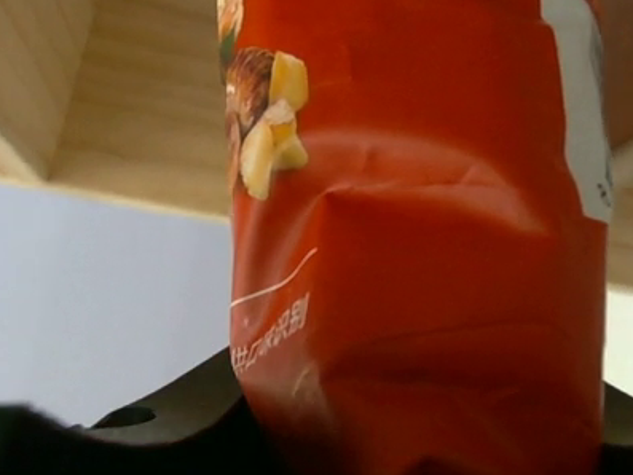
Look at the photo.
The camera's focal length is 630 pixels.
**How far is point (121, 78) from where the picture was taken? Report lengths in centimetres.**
31.8 centimetres.

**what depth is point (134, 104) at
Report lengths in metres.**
0.316 metres.

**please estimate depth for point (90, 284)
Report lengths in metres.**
0.708 metres.

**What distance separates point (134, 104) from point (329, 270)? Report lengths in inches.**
10.6 inches.

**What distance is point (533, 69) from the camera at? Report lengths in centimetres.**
7.5 centimetres.

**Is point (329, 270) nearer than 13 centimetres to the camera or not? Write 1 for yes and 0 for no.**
1

